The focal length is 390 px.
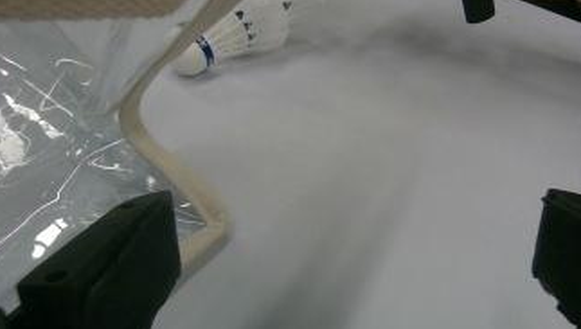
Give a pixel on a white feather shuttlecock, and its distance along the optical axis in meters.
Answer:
(234,35), 0.270 meters

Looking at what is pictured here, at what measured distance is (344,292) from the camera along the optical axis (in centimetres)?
16.2

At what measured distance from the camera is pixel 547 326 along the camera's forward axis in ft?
0.533

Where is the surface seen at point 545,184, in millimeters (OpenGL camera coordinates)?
(161, -12, -235)

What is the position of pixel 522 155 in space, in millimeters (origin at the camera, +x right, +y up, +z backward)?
(157, 6, -254)

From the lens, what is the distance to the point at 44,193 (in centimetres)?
17.9

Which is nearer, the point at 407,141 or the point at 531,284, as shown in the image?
the point at 531,284

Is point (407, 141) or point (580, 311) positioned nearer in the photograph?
point (580, 311)

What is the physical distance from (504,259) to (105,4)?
0.197 meters

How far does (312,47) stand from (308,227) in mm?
182

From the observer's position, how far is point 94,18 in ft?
0.212

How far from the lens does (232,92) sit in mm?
257

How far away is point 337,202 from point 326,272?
0.043m

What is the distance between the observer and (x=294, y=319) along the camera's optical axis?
15.1 centimetres

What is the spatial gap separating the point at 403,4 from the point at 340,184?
0.294m

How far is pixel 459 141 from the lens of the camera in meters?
0.254

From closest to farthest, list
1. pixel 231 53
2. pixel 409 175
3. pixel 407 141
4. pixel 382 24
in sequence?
pixel 409 175
pixel 407 141
pixel 231 53
pixel 382 24

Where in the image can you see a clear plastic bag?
(22, 146)

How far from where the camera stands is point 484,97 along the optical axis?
0.302m
